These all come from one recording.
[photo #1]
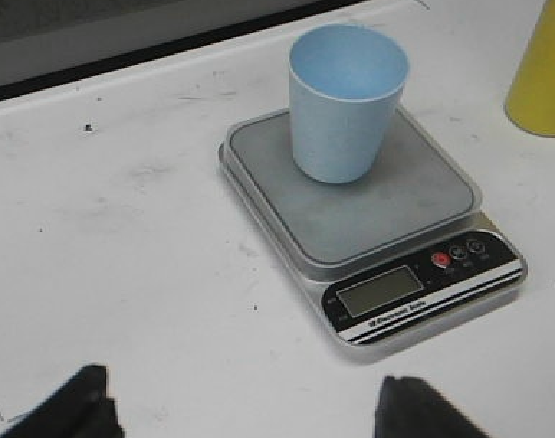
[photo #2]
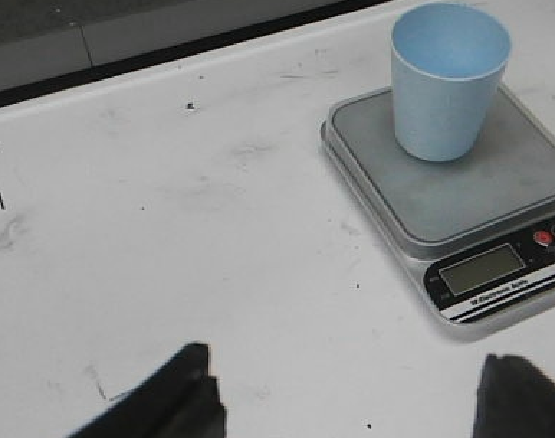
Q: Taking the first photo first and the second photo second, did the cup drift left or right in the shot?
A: Right.
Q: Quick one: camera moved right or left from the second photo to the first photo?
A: Right.
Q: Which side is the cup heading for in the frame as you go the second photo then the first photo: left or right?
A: Left.
